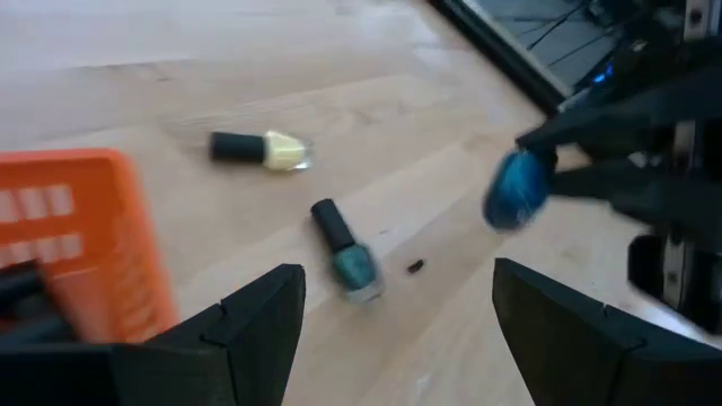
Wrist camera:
the yellow bottle at pixel 260,147 z-depth	22 centimetres
point 459,96 z-depth	42 centimetres
point 299,56 z-depth	31 centimetres
point 417,99 z-depth	37 centimetres
the green bottle at pixel 345,253 z-depth	20 centimetres
point 252,173 z-depth	22 centimetres
